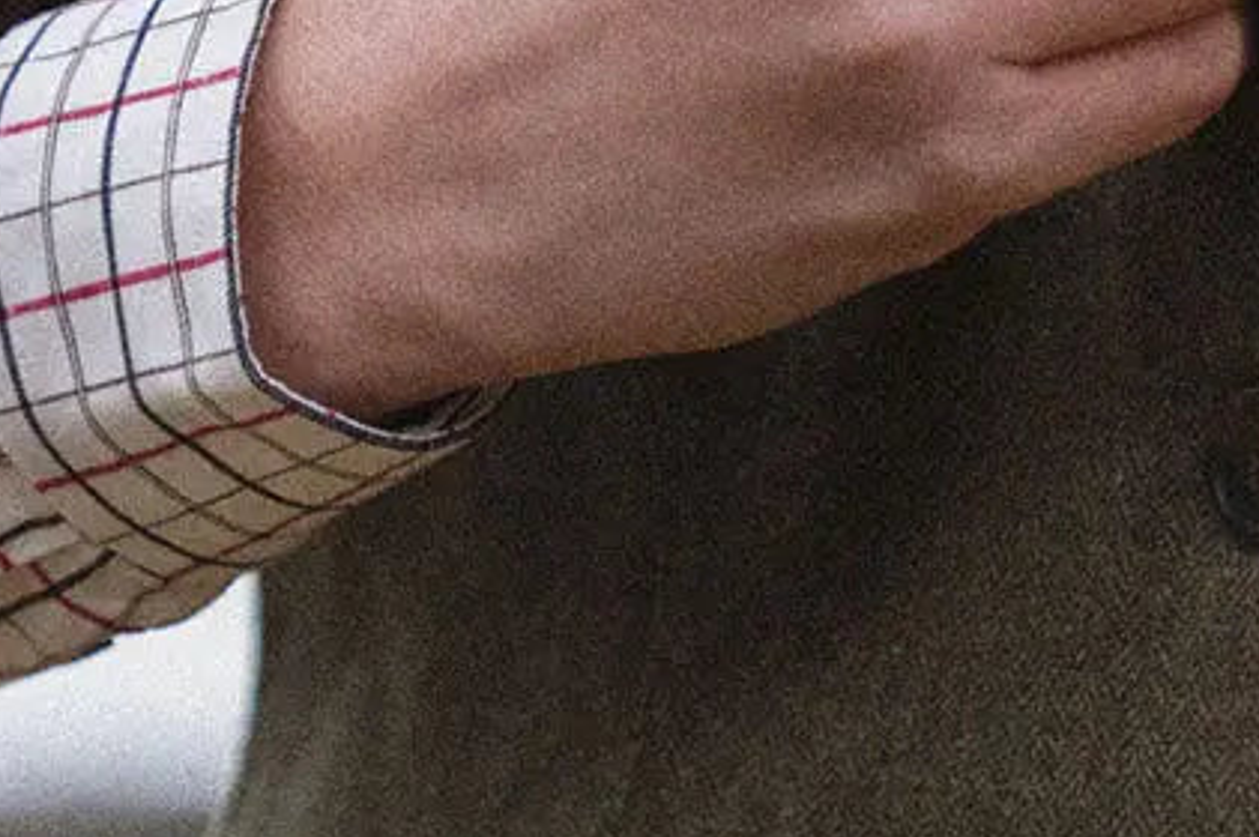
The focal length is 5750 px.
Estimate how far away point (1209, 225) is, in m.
0.767
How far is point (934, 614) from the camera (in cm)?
78.3
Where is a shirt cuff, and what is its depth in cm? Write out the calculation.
Position in the image: (151, 282)
Edge pixels: (79, 4), (228, 566)
Apparent span = √((228 - 79)² + (566 - 4)²) = 581 px
True span ≈ 7.9 cm
Distance = focal length × true span / apparent span = 5750 × 7.9 / 581 = 78.2 cm
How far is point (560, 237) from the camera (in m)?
0.745
